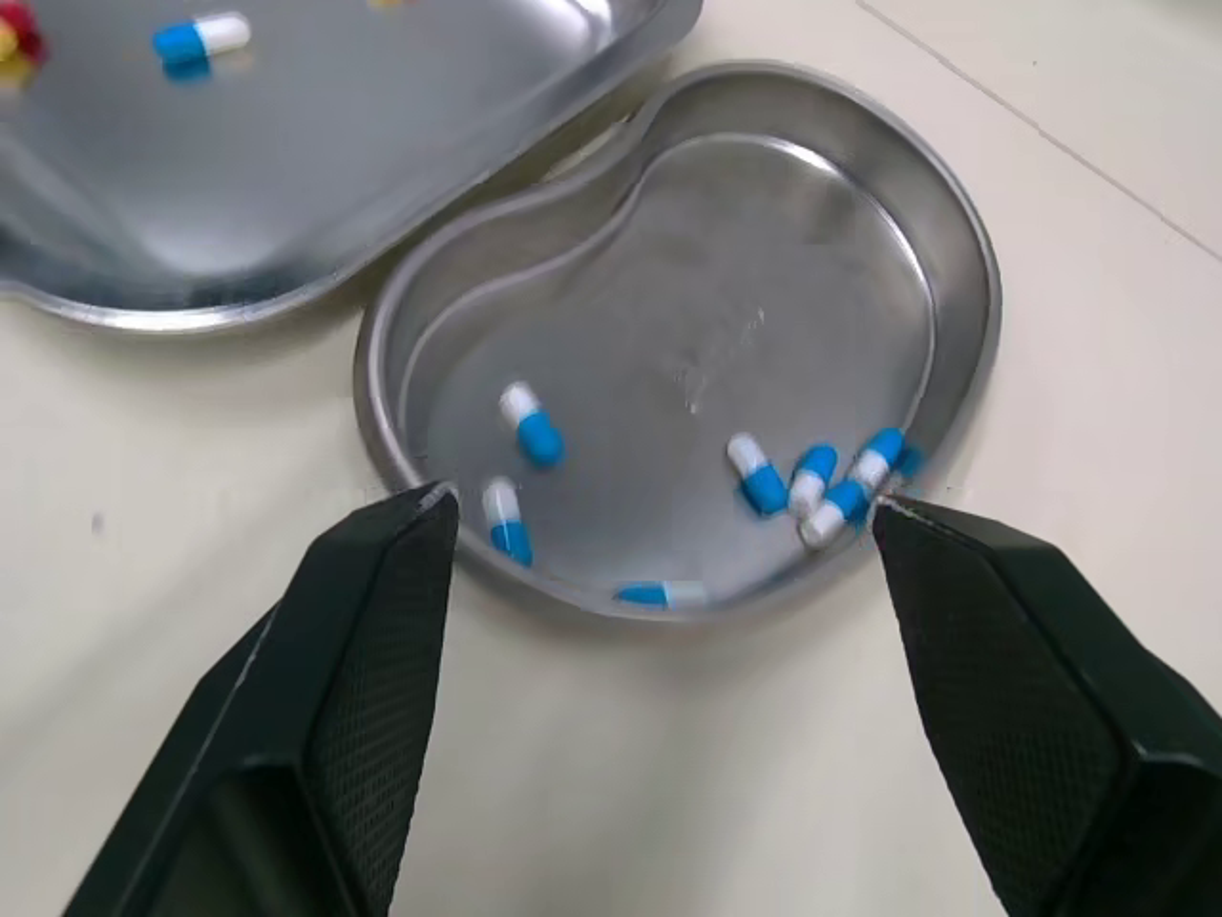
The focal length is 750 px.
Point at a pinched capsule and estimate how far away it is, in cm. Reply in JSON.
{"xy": [766, 491], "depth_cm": 17.5}
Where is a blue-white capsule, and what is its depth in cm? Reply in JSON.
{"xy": [541, 440], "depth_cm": 16.6}
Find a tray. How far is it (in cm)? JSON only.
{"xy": [766, 262], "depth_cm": 21.0}
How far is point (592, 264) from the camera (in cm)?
19.1
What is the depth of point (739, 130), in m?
0.214
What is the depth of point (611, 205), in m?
0.193
